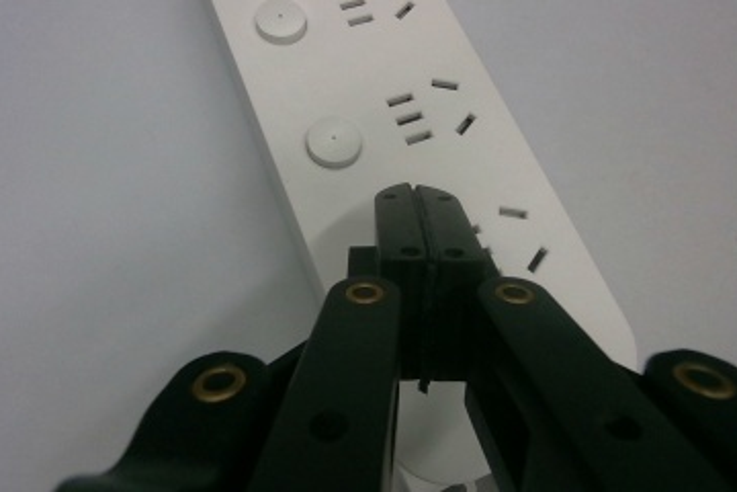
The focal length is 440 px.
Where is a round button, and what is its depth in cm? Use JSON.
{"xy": [273, 29], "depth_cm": 12.6}
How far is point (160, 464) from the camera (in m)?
0.048
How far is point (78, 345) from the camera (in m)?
0.125
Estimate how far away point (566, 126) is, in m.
0.164
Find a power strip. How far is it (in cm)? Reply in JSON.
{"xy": [381, 113], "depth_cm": 12.2}
